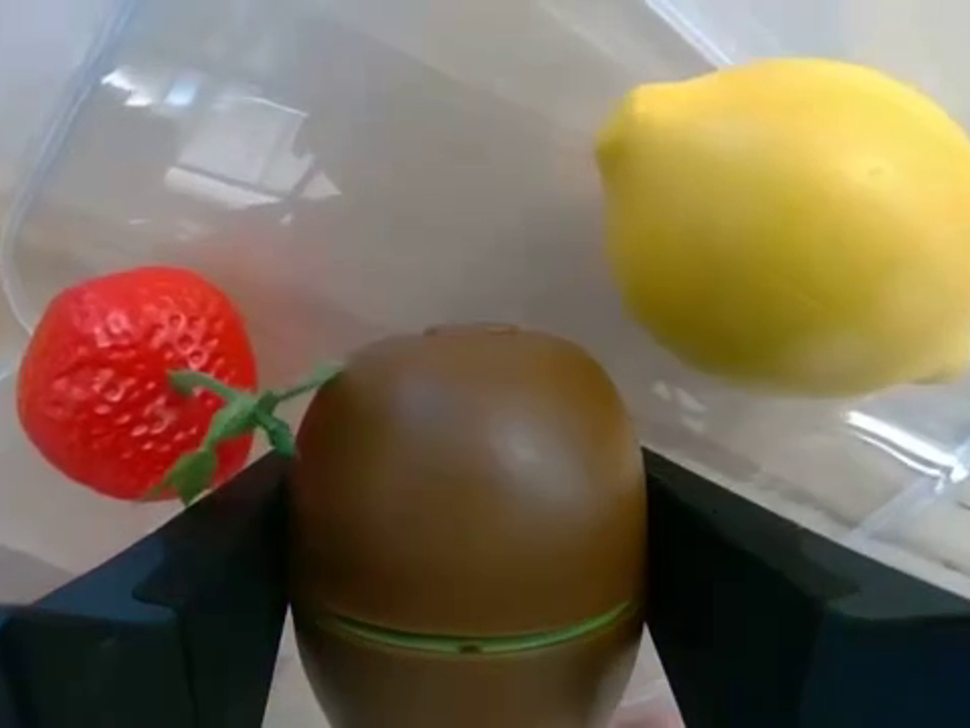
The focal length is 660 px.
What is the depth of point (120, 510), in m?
0.15
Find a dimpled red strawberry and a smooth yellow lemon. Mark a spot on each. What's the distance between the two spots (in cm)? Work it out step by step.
Dimpled red strawberry: at (134, 379), depth ≈ 9.7 cm
Smooth yellow lemon: at (795, 219), depth ≈ 7.7 cm
Gap in the image plane ≈ 8.8 cm
Depth gap = 9.7 - 7.7 = 2.0 cm
Straight-line distance = √(gap in the image plane² + depth gap²) = √(8.8² + 2.0²) = 9.0 cm
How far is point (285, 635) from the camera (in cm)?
15.8
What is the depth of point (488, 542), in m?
0.07
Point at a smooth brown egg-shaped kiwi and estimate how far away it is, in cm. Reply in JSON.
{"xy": [465, 514], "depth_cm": 7.5}
